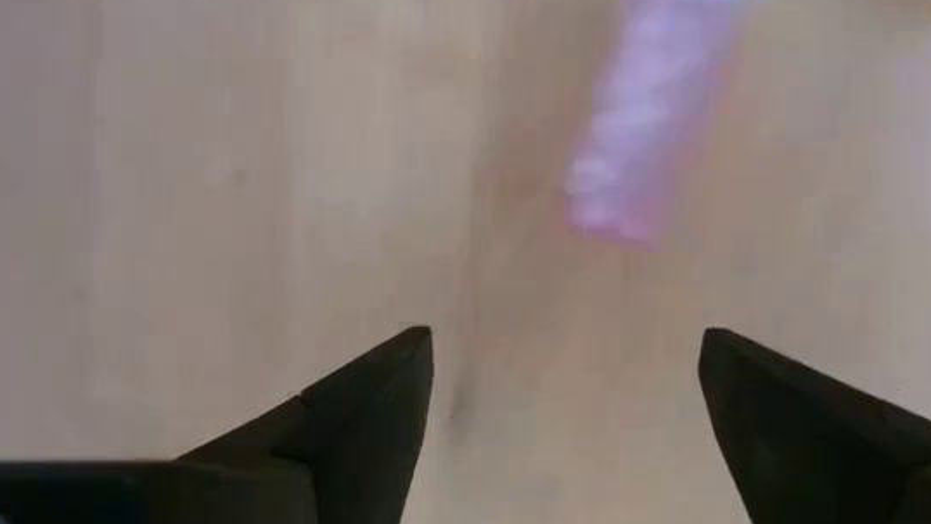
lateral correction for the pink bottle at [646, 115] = right
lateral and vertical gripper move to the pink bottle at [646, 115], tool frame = right by 2 centimeters, up by 4 centimeters
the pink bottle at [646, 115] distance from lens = 15 centimeters
